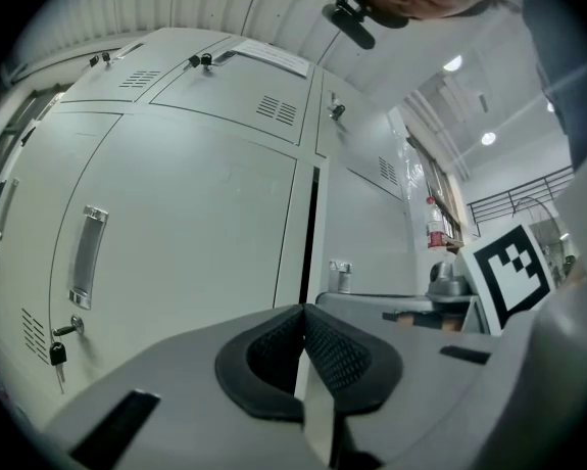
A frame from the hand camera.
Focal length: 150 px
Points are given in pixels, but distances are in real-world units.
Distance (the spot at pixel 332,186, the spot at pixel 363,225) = 8.5 cm
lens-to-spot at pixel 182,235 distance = 14.3 cm
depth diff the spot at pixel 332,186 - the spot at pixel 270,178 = 3.8 cm
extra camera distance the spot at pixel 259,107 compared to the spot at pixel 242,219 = 4.5 cm
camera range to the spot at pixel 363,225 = 24.6 cm
